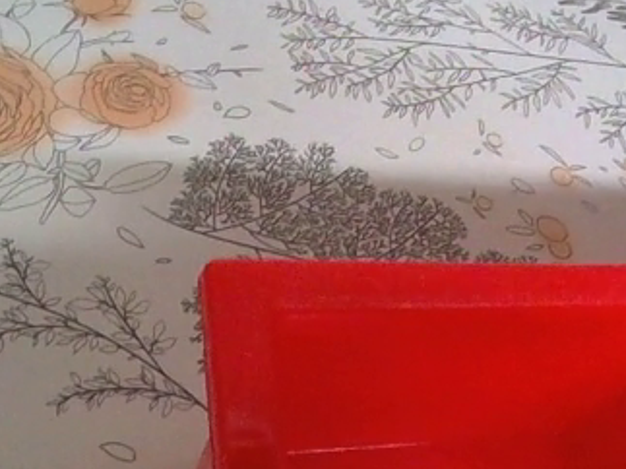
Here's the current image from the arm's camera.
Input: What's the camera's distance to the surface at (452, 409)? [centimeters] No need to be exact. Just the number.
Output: 17
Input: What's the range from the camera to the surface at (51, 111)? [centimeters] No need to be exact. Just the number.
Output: 22
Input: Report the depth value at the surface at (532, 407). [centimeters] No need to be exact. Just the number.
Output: 18
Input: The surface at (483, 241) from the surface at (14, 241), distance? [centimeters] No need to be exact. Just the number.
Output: 14
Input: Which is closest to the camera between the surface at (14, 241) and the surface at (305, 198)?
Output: surface at (14, 241)
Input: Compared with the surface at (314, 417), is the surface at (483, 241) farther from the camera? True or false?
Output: True
